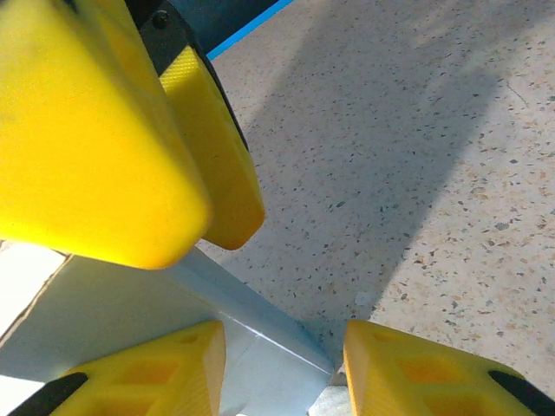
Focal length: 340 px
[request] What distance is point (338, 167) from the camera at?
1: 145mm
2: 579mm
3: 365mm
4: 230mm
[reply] 4
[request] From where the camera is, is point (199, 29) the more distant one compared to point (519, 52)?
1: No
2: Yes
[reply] 2
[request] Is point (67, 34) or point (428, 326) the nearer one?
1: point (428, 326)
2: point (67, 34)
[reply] 2
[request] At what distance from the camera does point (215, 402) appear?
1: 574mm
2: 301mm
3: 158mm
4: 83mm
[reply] 4
